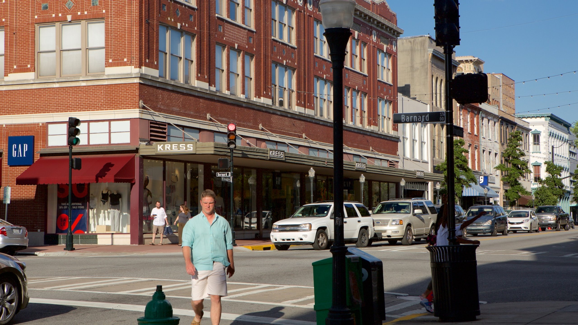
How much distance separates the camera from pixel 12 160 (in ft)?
91.6

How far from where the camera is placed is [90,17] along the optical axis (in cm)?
2758

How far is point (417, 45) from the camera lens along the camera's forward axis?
5812cm

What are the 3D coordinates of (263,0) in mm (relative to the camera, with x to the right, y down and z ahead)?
(-1322, -8498, 35219)

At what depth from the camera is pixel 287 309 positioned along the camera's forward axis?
10.4 meters

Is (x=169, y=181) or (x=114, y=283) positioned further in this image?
(x=169, y=181)

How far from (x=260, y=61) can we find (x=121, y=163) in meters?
11.3

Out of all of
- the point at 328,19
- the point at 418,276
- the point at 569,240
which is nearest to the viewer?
the point at 328,19

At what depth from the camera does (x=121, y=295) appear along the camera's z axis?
11719 millimetres

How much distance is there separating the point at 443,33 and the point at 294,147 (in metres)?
28.9

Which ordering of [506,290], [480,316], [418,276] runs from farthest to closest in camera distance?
[418,276], [506,290], [480,316]

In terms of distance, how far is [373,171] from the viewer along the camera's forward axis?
38781 mm

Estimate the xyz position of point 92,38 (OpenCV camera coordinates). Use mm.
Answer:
(-8135, -5117, 27750)

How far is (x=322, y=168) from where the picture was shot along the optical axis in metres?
35.8

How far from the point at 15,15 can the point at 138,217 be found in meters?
10.3

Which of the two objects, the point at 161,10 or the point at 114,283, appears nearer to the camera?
the point at 114,283

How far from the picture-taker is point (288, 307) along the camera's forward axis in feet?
34.6

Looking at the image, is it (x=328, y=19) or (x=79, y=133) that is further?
(x=79, y=133)

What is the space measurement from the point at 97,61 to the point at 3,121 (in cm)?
498

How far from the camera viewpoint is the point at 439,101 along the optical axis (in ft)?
194

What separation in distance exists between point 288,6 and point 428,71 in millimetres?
23420

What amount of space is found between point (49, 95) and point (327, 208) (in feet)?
41.9

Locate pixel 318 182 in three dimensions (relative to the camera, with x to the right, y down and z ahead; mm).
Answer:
(1776, 1208, 40094)
